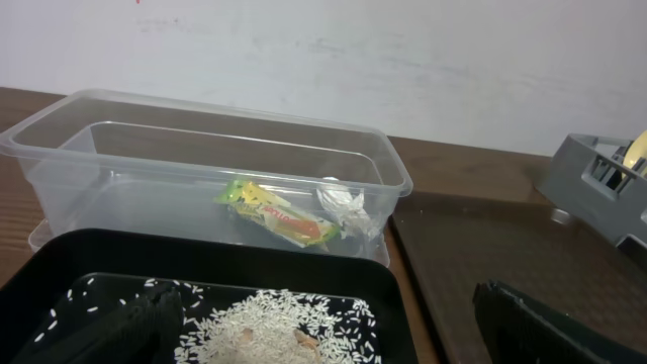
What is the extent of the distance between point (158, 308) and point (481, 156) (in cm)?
66.3

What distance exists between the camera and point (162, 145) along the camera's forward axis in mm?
360

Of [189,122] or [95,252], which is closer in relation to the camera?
[95,252]

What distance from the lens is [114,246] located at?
0.848 feet

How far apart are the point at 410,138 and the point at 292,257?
449 millimetres

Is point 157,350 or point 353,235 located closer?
point 157,350

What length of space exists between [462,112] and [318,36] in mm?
310

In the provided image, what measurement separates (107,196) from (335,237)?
18.8 cm

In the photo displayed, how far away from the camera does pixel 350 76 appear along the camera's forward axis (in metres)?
0.57

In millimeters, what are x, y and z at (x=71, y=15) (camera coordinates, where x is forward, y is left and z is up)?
(479, 376, 246)

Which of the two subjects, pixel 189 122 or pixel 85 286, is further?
pixel 189 122

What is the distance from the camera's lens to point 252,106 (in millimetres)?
581

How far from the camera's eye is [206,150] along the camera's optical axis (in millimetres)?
368

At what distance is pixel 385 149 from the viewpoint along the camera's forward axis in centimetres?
34.3

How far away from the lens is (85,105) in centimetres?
31.8

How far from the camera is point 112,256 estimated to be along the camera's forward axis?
0.861 feet

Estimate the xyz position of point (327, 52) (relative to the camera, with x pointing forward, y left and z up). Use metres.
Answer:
(0.546, -0.001, 0.217)

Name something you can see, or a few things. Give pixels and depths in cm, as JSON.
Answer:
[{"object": "tub", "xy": [61, 152], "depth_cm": 22.7}, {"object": "wrapper", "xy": [278, 211], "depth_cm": 27.5}, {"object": "paper", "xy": [342, 205], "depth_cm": 27.7}]
